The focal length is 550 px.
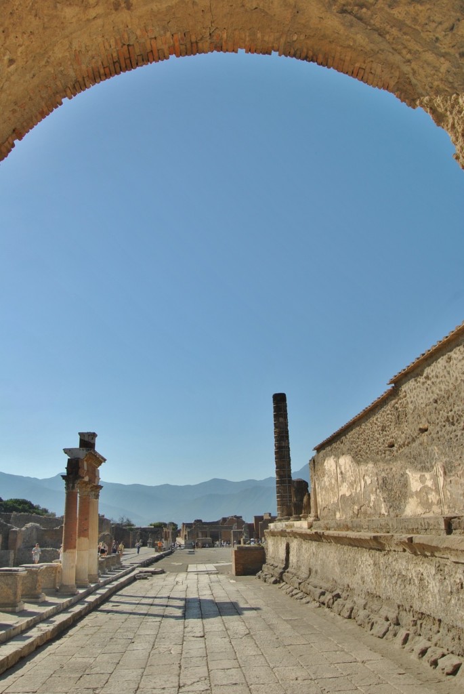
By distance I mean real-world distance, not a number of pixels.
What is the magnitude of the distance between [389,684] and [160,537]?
42918 mm

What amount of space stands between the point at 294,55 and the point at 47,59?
174cm

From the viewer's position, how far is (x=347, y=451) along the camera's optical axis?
10344mm

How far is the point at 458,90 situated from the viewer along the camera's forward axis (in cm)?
343

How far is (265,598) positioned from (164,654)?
568 centimetres

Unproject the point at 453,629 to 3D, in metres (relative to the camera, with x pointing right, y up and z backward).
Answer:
(2.37, -3.02, -5.83)

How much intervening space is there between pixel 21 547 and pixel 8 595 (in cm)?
1723

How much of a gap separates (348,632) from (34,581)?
6.00 m

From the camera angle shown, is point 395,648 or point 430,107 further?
point 395,648

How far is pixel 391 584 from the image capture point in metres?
7.54

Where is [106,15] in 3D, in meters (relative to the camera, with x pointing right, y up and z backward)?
(-0.84, 2.22, -3.65)

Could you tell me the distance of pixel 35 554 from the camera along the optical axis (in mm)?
18453

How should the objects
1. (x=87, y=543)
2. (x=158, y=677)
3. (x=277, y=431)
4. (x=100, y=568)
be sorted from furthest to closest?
(x=277, y=431), (x=100, y=568), (x=87, y=543), (x=158, y=677)

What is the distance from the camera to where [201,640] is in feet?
25.7

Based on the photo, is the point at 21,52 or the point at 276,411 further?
the point at 276,411

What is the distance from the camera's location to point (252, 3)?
12.1 feet

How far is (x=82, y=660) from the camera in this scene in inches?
271

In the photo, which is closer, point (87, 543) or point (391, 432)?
point (391, 432)

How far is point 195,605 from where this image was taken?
11.5m

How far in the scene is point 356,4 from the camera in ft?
11.8

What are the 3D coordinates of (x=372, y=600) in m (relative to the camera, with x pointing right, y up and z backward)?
(2.10, -3.79, -8.16)

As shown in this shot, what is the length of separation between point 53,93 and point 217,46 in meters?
1.23

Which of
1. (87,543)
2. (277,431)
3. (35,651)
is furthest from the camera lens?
(277,431)
